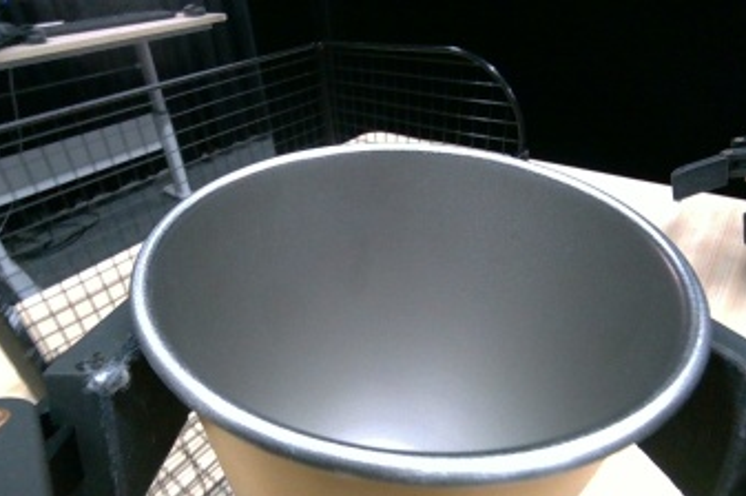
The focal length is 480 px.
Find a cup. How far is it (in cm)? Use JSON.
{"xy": [415, 333], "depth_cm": 12.1}
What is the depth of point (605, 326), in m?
0.079
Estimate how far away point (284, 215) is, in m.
0.097
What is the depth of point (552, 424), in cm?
8.9
